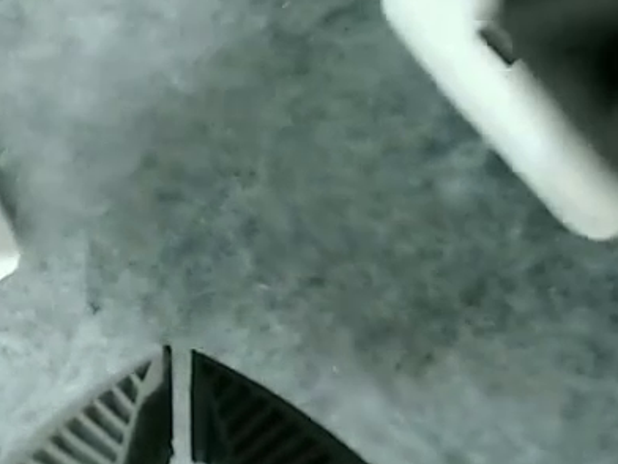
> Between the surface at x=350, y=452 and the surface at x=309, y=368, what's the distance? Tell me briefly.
~3.8cm
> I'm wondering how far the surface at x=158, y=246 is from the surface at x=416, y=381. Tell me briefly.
Roughly 5.6cm.
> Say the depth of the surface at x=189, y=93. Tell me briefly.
Close to 13.5cm.
